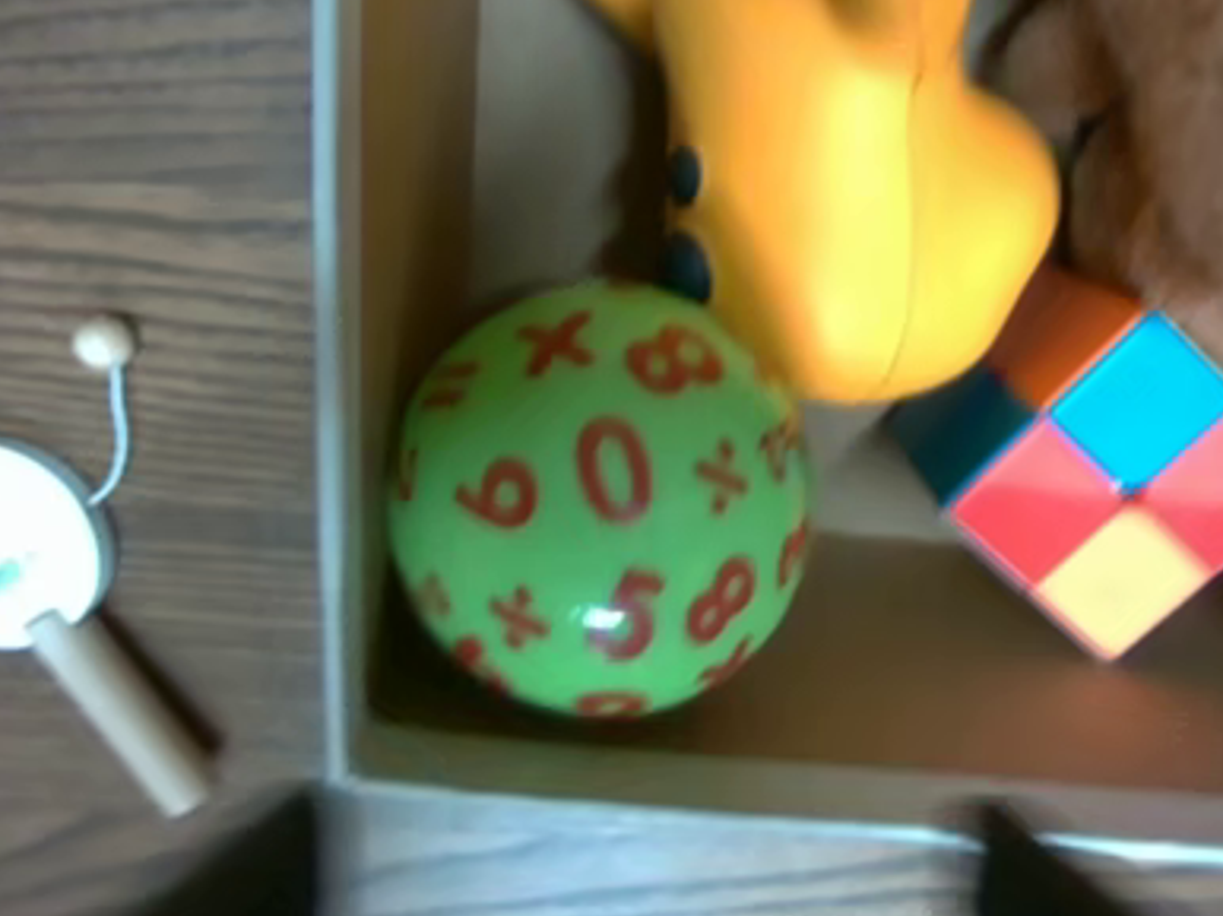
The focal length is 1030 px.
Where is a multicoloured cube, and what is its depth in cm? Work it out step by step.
Pixel: (1107, 467)
Opposite edges: (988, 558), (1204, 356)
Apparent span = sqrt((1204 - 988)^2 + (558 - 356)^2) = 296 px
Real span ≈ 5.0 cm
Depth = focal length * real span / apparent span = 1030 * 5.0 / 296 = 17.4 cm
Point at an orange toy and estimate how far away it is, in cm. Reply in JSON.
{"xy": [866, 191], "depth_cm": 15.6}
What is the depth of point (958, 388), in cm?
20.6
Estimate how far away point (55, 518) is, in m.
0.23
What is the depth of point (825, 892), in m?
0.28
